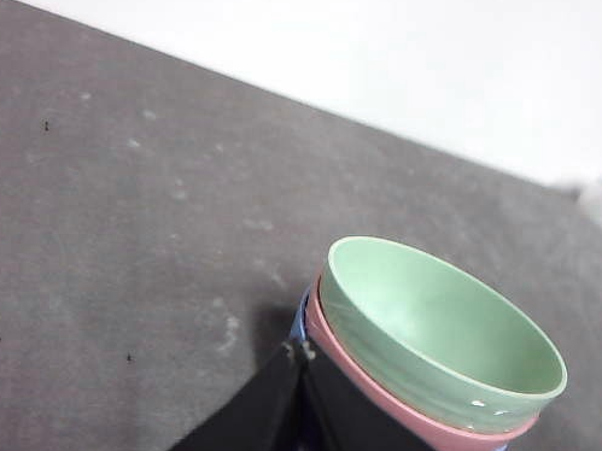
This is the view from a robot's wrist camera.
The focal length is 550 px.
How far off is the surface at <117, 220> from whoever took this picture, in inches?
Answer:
17.2 in from the camera.
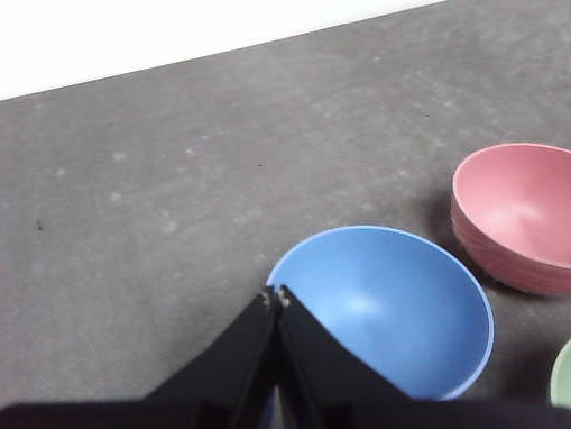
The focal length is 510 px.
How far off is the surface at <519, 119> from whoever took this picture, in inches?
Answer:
25.0 in from the camera.
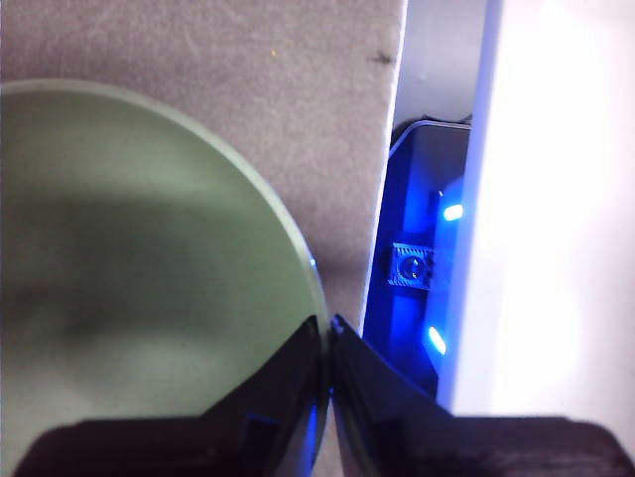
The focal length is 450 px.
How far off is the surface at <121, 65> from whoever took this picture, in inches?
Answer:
7.8 in from the camera.
